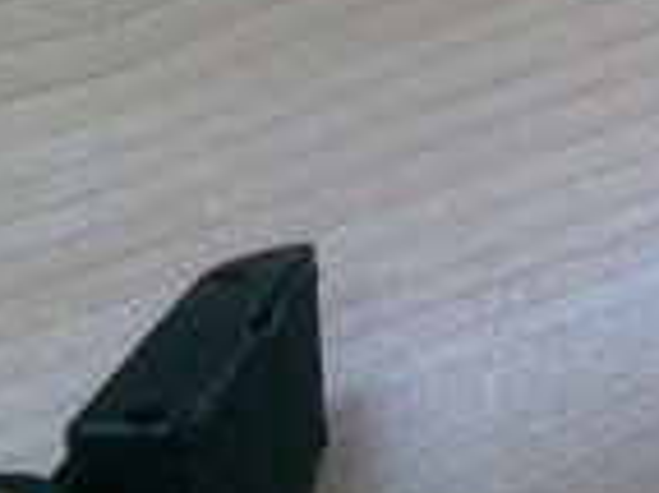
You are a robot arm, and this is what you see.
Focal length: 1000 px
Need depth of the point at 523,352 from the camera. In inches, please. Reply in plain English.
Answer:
The estimated depth of the point at 523,352 from the camera is 4.3 in.
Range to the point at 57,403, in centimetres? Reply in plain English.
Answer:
The point at 57,403 lies at roughly 11.7 cm from the camera.
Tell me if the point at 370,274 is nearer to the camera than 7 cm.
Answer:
No
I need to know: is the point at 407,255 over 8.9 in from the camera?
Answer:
No
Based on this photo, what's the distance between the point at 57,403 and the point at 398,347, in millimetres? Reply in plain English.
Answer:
The 3D distance between the point at 57,403 and the point at 398,347 comes to 38 mm.
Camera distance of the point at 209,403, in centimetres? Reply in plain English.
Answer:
The camera sees the point at 209,403 at a depth of 6.9 cm.
